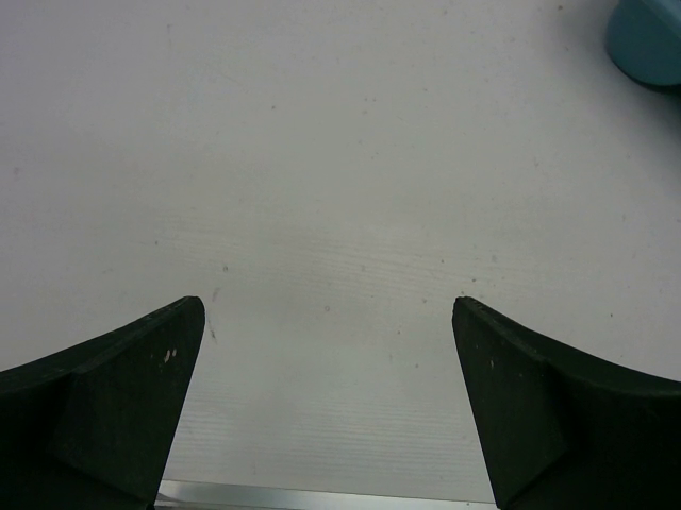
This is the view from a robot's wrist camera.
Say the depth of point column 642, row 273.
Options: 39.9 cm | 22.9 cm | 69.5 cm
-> 39.9 cm
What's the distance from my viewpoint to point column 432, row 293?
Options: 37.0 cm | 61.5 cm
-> 37.0 cm
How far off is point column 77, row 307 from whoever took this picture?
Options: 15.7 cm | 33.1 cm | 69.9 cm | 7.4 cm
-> 33.1 cm
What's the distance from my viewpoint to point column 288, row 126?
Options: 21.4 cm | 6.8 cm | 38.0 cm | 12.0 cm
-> 38.0 cm
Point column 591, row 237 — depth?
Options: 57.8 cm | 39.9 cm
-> 39.9 cm
